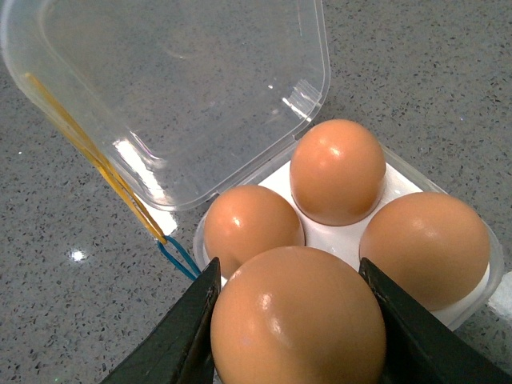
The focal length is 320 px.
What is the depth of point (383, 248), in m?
0.113
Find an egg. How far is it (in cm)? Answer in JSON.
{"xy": [298, 318], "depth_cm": 6.4}
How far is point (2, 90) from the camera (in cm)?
30.3
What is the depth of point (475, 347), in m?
0.131
